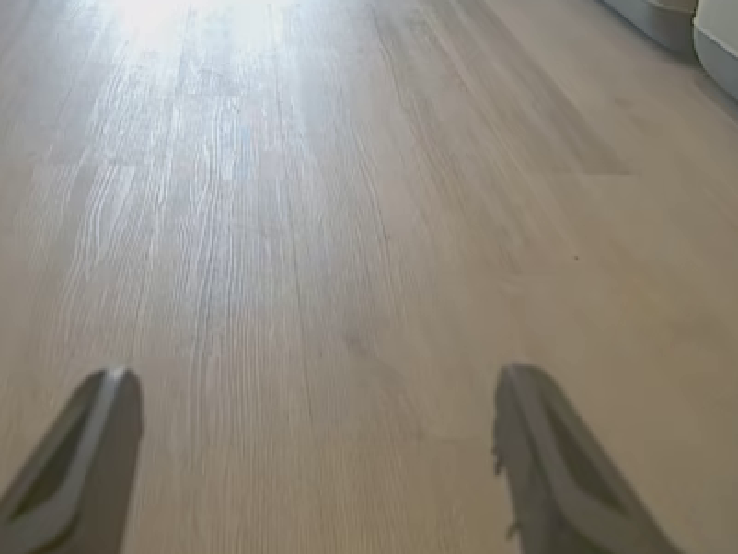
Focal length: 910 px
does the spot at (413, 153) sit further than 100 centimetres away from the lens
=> Yes
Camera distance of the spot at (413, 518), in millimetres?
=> The spot at (413, 518) sits about 771 millimetres away.
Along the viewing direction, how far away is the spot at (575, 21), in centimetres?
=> The depth is 208.7 centimetres.
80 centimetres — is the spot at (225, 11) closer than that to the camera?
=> No
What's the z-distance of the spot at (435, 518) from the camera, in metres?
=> 0.773 metres or so.
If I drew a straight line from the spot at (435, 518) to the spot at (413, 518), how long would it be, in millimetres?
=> It's about 19 millimetres.
